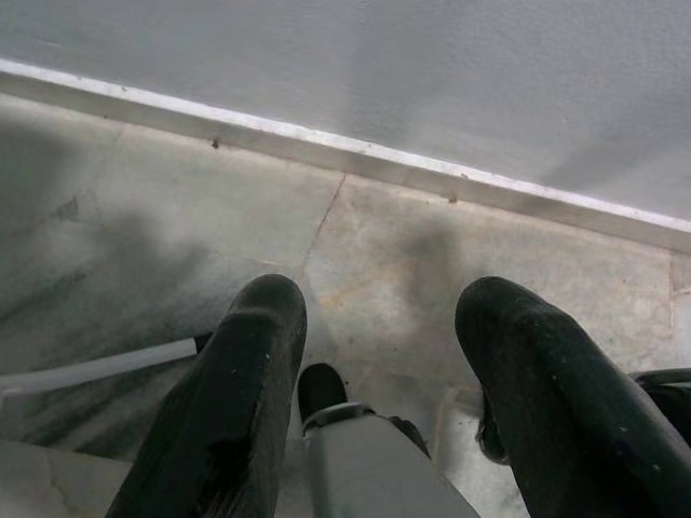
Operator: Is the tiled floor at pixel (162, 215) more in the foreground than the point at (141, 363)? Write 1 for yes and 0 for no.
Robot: 0
